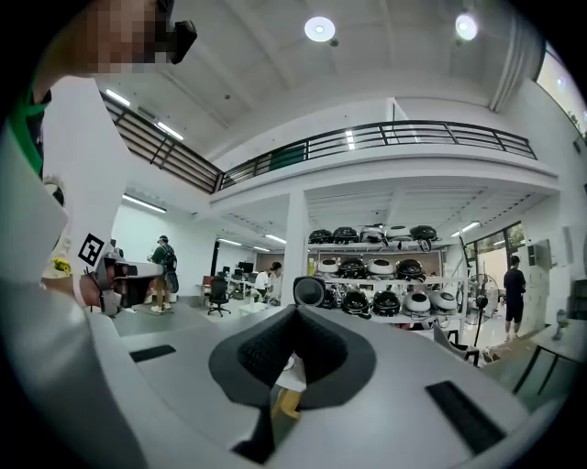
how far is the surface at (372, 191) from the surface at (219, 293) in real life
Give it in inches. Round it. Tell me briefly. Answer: The distance from the surface at (219, 293) to the surface at (372, 191) is 189 inches.
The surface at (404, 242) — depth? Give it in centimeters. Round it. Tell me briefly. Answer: In camera coordinates, the surface at (404, 242) has a depth of 130 centimeters.
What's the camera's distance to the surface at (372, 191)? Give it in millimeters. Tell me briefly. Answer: The surface at (372, 191) appears at a camera distance of 2216 millimeters.
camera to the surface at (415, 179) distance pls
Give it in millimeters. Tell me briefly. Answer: The surface at (415, 179) is at a depth of 1352 millimeters.
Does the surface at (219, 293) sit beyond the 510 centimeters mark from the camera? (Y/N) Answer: N
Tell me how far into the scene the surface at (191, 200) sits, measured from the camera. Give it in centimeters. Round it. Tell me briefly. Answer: The surface at (191, 200) is at a depth of 286 centimeters.
